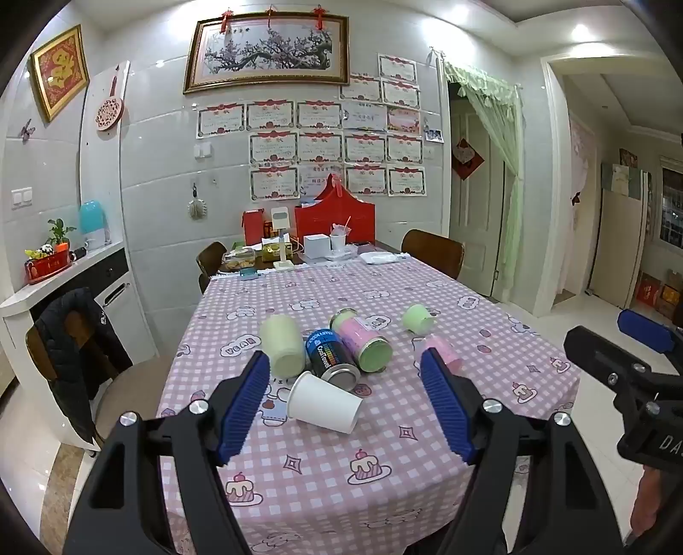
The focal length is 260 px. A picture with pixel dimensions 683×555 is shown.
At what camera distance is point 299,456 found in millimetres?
282

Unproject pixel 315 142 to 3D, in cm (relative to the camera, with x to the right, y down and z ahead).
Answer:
(-16.2, -81.1, 133.2)

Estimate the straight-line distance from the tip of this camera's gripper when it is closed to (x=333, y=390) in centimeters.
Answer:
22.4

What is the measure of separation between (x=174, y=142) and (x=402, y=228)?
1.515 meters

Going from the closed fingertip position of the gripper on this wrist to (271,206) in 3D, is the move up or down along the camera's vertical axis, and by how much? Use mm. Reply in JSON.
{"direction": "up", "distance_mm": 477}

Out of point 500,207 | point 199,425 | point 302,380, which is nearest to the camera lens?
point 199,425

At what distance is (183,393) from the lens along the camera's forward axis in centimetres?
36.7

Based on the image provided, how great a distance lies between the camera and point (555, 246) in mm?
1729

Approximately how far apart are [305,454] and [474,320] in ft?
1.646

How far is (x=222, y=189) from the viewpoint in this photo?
4.173ft

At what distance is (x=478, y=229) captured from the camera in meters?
2.322

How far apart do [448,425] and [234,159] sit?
151.3cm

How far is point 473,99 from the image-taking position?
1440mm

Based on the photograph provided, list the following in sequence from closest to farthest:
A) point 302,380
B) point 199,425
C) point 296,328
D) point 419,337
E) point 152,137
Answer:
point 199,425
point 302,380
point 296,328
point 419,337
point 152,137

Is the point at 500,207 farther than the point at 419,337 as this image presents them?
Yes

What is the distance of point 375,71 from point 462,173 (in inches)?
56.09

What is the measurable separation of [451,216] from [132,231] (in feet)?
9.026

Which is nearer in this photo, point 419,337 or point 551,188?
point 419,337

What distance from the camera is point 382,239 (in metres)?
1.659

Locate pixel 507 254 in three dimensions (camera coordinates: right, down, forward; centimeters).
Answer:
(154.1, -29.3, 212.6)

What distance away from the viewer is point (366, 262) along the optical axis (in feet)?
3.395

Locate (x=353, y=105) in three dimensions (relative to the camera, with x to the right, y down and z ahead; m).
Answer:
(0.056, -1.075, 1.305)

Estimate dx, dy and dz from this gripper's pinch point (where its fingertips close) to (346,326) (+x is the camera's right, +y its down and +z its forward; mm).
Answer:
(6, 40, 352)

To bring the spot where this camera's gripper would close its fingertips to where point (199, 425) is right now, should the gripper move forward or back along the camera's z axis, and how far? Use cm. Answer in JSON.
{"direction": "back", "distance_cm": 6.6}

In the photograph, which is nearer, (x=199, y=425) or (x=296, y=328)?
(x=199, y=425)

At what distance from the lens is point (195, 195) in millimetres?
1233

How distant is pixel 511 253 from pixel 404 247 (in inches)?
56.73
